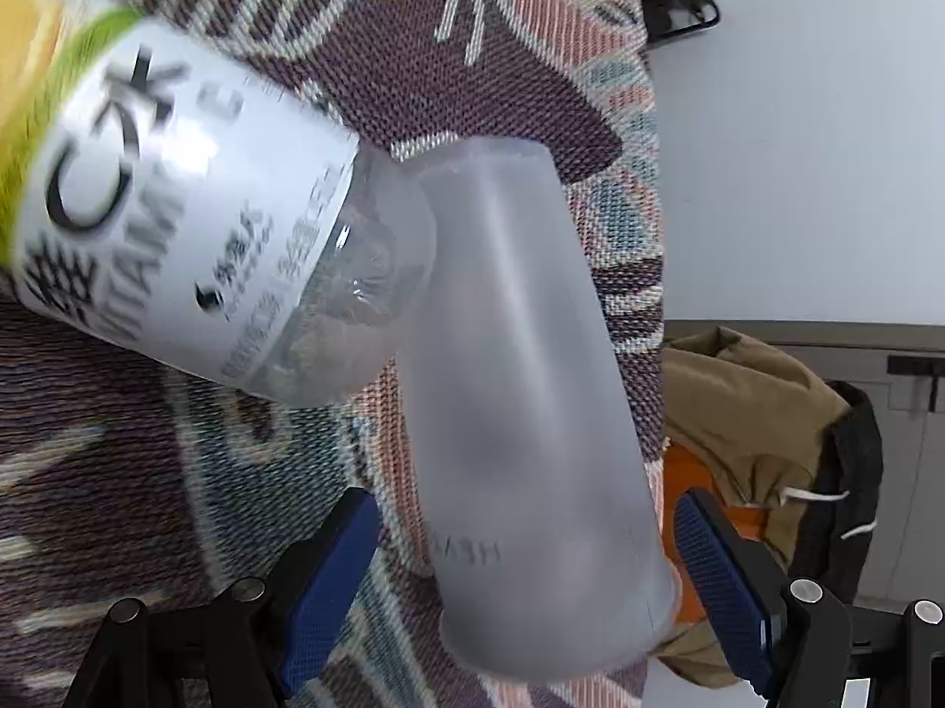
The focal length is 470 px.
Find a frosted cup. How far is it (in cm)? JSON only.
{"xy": [556, 580], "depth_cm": 11.4}
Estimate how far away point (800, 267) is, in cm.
118.8
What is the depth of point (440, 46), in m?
0.152
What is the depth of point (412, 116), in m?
0.148
